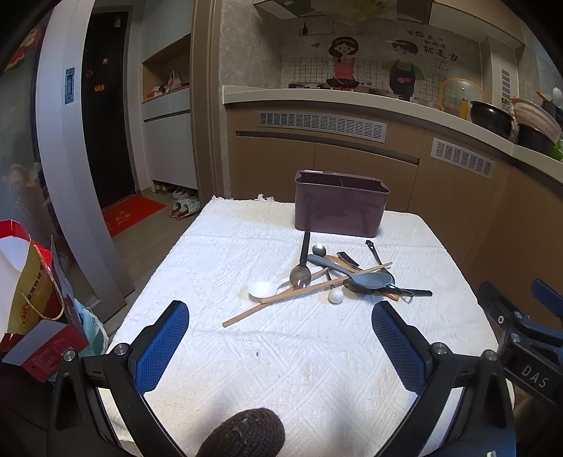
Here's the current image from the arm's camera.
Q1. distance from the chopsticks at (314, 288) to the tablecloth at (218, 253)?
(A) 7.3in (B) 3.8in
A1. A

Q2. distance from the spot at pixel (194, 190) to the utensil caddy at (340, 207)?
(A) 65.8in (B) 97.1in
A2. A

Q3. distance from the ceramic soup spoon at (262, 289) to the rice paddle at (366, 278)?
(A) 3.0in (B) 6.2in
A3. B

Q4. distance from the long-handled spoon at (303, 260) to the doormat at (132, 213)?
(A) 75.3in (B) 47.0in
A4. A

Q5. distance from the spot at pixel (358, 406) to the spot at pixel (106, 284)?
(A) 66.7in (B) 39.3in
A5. B

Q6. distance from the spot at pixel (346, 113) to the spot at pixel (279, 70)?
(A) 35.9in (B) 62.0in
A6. A

